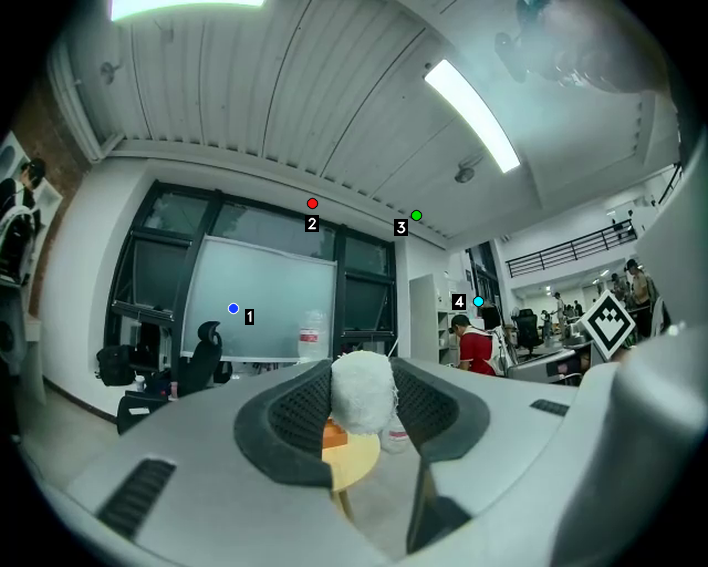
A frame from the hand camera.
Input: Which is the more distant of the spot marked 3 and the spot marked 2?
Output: the spot marked 3
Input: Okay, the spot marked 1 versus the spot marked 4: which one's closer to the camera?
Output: the spot marked 1
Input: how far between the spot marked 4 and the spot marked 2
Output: 15.1 ft
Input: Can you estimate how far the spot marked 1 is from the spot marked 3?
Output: 9.0 ft
